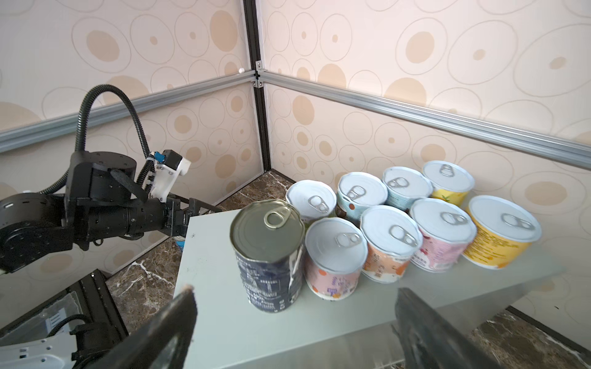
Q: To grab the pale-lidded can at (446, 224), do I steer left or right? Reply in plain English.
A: The pale-lidded can at (446, 224)? right.
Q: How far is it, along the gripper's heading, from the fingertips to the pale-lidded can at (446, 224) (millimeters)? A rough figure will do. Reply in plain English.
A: The pale-lidded can at (446, 224): 152 millimeters.
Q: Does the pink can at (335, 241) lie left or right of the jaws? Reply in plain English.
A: Right, no doubt.
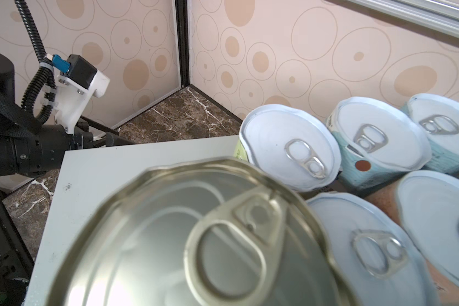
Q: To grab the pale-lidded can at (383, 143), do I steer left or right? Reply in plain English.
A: The pale-lidded can at (383, 143)? right.
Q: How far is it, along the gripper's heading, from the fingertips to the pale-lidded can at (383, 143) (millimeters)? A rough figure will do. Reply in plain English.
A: The pale-lidded can at (383, 143): 74 millimeters.
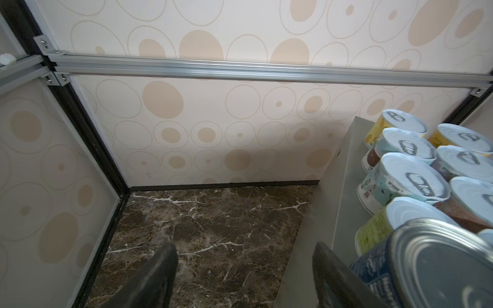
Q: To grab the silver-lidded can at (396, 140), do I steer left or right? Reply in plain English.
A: The silver-lidded can at (396, 140)? right.
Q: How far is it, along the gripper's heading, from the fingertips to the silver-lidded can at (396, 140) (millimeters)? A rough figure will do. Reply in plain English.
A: The silver-lidded can at (396, 140): 187 millimeters.
